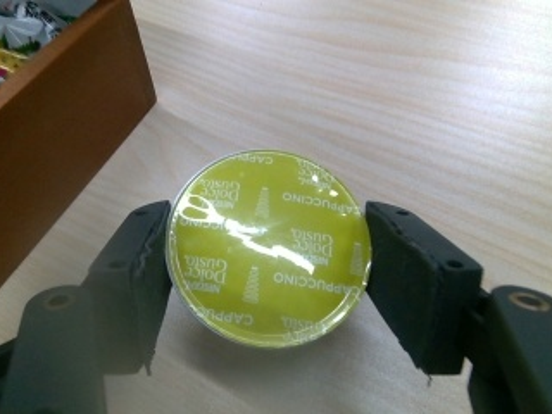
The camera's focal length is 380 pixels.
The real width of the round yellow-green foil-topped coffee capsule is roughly 5 centimetres.
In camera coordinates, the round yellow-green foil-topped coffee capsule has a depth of 9 centimetres.
